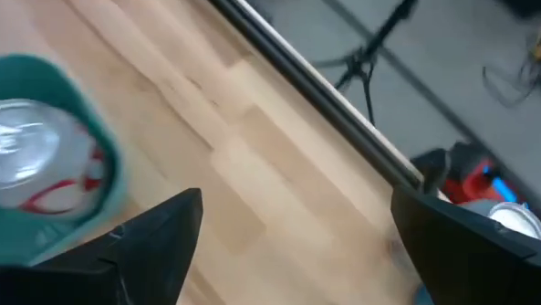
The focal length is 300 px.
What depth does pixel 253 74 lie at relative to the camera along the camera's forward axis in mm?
354

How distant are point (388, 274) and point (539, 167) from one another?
1.587 m

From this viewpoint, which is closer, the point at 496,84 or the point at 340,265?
the point at 340,265

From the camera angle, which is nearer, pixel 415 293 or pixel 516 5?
pixel 415 293

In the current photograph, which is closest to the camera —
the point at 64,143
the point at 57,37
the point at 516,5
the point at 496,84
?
the point at 64,143

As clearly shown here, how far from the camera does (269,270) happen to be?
28.4cm

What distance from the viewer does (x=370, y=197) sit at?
12.94 inches

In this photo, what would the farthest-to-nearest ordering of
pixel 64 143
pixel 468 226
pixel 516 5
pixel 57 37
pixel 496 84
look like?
pixel 516 5, pixel 496 84, pixel 57 37, pixel 64 143, pixel 468 226

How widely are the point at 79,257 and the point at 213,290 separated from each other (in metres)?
0.235

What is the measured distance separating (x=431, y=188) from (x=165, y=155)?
0.282 meters

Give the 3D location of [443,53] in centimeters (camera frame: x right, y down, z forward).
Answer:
(89.7, -51.2, 150.2)

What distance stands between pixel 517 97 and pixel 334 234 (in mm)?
1749

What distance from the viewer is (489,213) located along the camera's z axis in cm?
22.0

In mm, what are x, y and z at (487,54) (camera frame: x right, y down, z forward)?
(1178, -532, 1564)

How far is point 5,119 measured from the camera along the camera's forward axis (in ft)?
0.552

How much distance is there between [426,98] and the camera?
4.533 feet

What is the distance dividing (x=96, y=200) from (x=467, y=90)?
1695 millimetres

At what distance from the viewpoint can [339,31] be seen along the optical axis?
1.405m

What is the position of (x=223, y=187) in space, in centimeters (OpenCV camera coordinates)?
(-4.7, 3.6, 30.3)

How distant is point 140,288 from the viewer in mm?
67

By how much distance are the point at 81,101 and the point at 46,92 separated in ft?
0.145

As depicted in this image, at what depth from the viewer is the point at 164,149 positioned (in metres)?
0.305

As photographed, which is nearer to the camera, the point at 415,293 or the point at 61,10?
the point at 415,293
